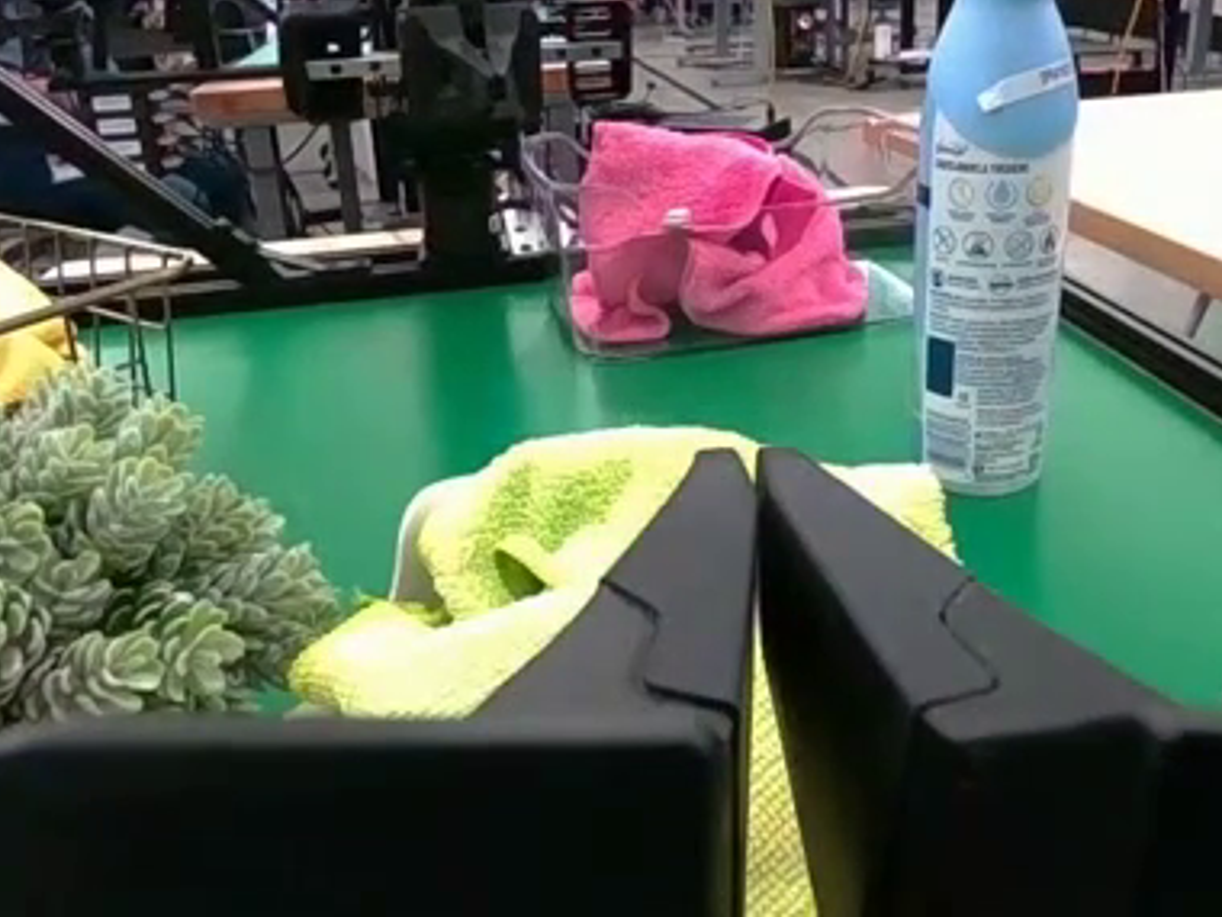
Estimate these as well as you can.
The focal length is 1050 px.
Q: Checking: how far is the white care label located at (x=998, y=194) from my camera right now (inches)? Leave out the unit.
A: 16.2
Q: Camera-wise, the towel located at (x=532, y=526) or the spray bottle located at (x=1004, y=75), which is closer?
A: towel
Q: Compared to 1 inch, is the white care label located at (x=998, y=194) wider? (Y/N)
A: Y
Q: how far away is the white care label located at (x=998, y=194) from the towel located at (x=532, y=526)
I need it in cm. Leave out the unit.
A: 24.5
